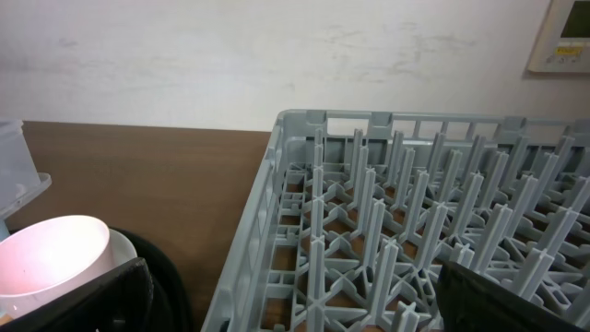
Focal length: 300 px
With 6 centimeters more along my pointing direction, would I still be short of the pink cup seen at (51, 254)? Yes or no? yes
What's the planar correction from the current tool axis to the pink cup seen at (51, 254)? left: 0.181 meters; down: 0.081 meters
